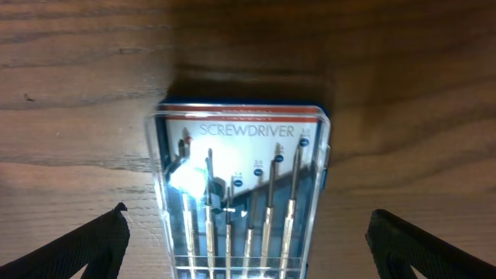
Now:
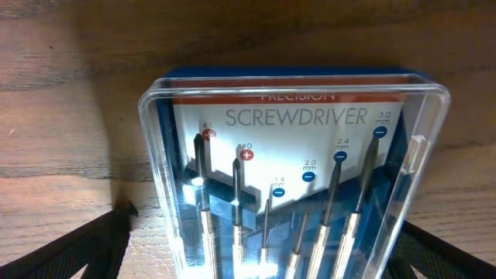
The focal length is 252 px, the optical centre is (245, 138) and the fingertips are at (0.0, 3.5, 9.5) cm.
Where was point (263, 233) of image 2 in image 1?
[226, 212]
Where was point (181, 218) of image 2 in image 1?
[169, 201]
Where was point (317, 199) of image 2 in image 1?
[263, 188]
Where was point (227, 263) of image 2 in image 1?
[202, 237]
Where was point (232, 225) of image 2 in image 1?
[204, 205]
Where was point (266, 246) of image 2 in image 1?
[229, 222]
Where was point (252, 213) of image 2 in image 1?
[218, 196]
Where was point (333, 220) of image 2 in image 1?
[274, 203]
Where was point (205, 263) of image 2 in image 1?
[186, 235]
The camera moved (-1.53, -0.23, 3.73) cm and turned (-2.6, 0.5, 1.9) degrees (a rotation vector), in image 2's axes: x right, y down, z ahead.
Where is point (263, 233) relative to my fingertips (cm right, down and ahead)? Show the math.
Match in image 1: (226, 212)
Lens distortion: small
Corrected for the turn = (226, 212) rotated by (2.6, -0.5, -1.9) degrees = (226, 200)
Disparity in x = 226 - 263 = -37 px
Pixels from centre = 226 - 245 = -19 px
Depth = (focal length * move right - pixels from centre * move ahead) / disparity = (252 * (-1.53) - (-19) * 3.73) / (-37) = (-385.56 - (-70.87)) / (-37) = -314.69 / (-37) = 8.5 cm
Right of the camera = (x - centre x) * depth / focal length = (263 - 245) * 8.5 / 252 = 0.6 cm
Down from the camera = (y - centre y) * depth / focal length = (233 - 138) * 8.5 / 252 = 3.2 cm
From the fingertips = (right, down, depth) - fingertips = (0.6, 3.2, 8.5) - (0.0, 3.5, 9.5) = (0.6, -0.3, -1.0) cm
Between the fingers? yes
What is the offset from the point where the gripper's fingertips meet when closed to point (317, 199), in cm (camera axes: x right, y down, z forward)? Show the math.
Match in image 1: (263, 188)
Lens distortion: small
Corrected for the turn = (263, 188) rotated by (2.6, -0.5, -1.9) degrees = (262, 176)
Disparity in x = 262 - 317 = -55 px
Pixels from centre = 262 - 245 = 17 px
Depth = (focal length * move right - pixels from centre * move ahead) / disparity = (252 * (-1.53) - 17 * 3.73) / (-55) = (-385.56 - 63.41) / (-55) = -448.97 / (-55) = 8.2 cm
Right of the camera = (x - centre x) * depth / focal length = (317 - 245) * 8.2 / 252 = 2.3 cm
Down from the camera = (y - centre y) * depth / focal length = (199 - 138) * 8.2 / 252 = 2.0 cm
From the fingertips = (right, down, depth) - fingertips = (2.3, 2.0, 8.2) - (0.0, 3.5, 9.5) = (2.3, -1.5, -1.3) cm
Between the fingers? no
